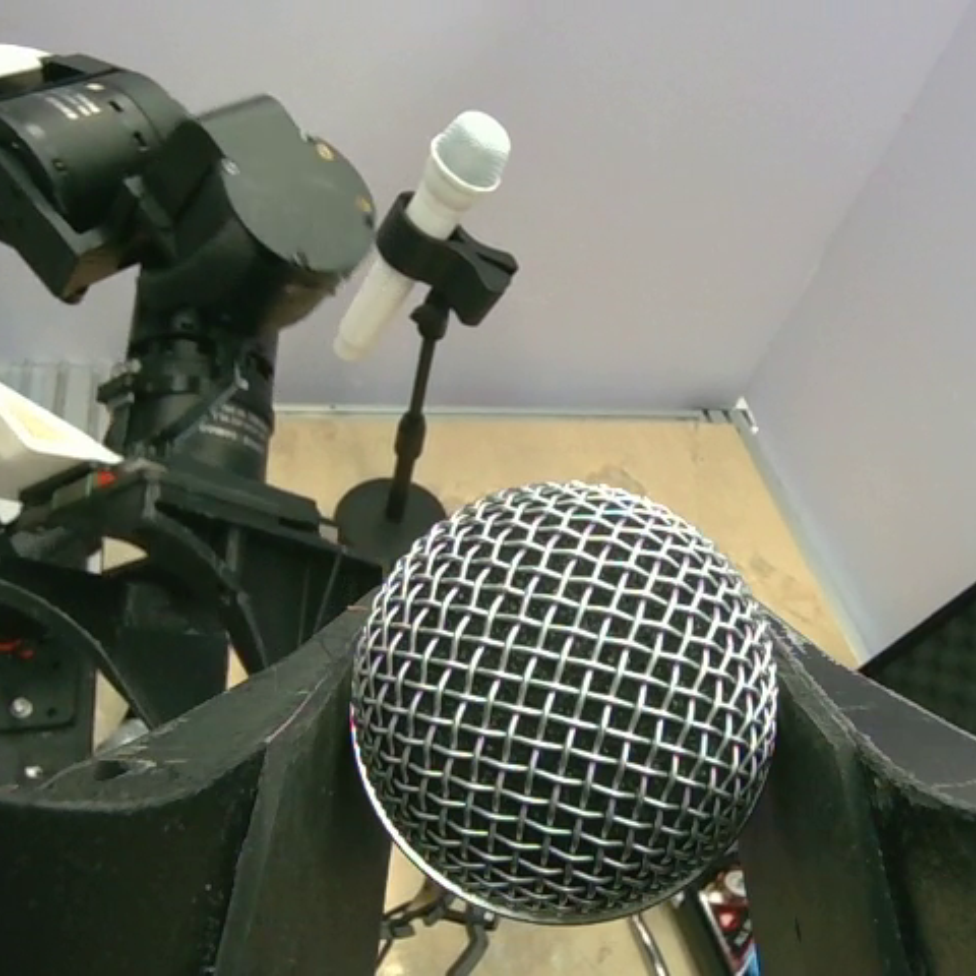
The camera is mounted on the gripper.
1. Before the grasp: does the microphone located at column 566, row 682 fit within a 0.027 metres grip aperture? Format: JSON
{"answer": false}
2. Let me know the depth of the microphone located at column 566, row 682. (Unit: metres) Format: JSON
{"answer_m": 0.09}
